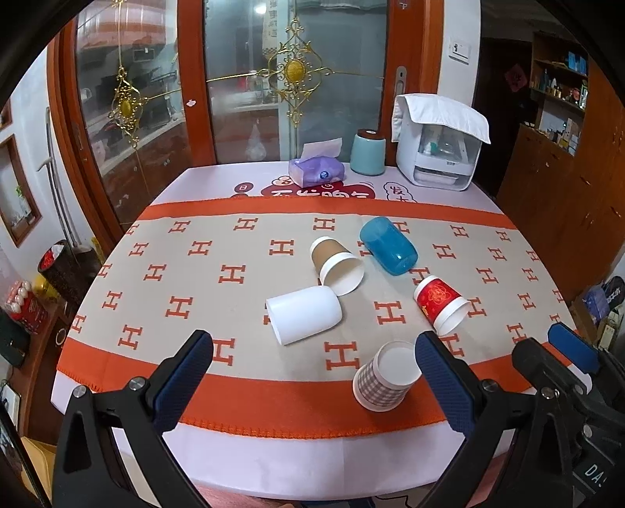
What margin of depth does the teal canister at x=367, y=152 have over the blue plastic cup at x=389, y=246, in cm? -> 25.6 centimeters
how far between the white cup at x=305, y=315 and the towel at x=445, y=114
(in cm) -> 65.4 centimeters
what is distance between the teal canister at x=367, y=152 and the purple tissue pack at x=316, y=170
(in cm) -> 18.1 centimeters
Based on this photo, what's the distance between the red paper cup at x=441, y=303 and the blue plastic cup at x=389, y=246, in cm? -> 14.1 centimeters
